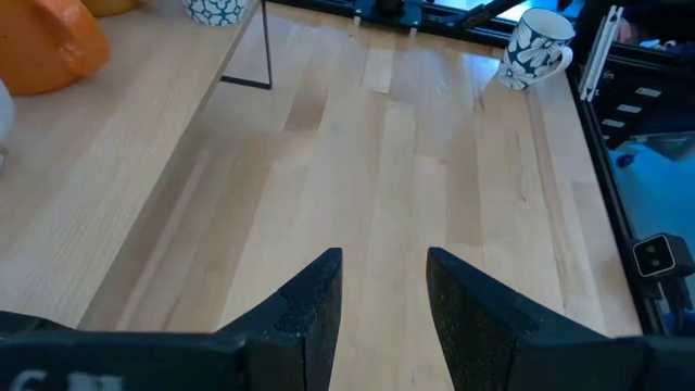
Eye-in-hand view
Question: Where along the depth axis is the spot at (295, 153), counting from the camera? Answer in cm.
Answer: ~48.1 centimetres

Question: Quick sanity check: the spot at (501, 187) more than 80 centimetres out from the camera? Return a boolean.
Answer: False

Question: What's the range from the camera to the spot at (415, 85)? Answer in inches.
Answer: ~23.1 inches

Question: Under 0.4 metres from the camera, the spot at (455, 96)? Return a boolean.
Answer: False

